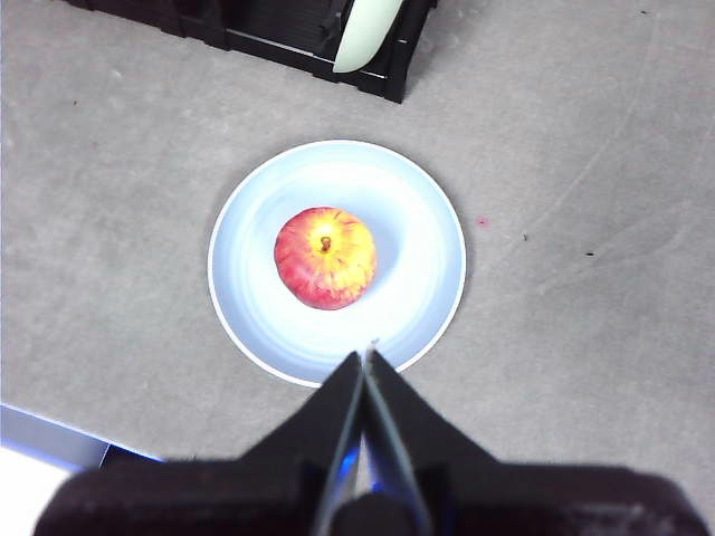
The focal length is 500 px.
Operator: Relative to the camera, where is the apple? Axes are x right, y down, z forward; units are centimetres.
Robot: (-2.8, -1.0, 33.1)
